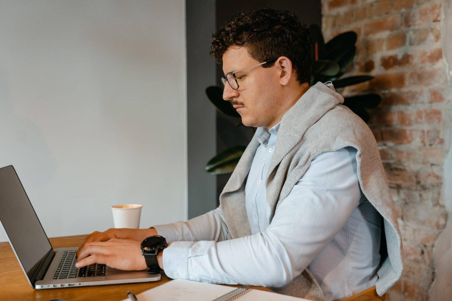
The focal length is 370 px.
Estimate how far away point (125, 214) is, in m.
1.331
